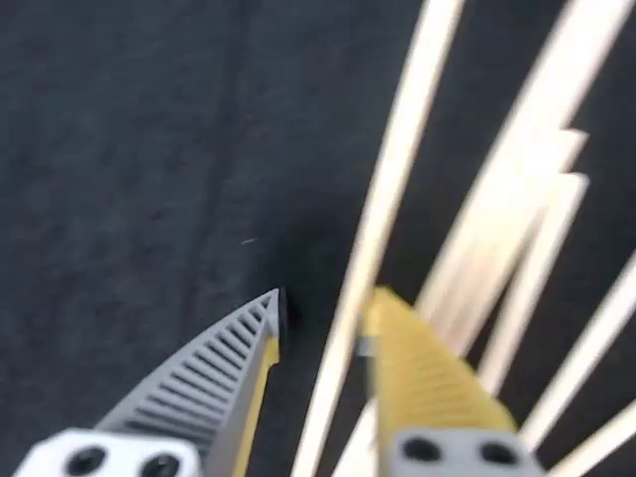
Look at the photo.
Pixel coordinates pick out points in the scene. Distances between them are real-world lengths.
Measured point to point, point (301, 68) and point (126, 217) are 69 mm apart.
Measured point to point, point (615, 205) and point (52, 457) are 139 mm apart.
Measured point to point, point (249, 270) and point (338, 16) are 78 mm apart.
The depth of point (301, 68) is 121 mm.
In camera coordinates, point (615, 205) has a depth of 121 mm.
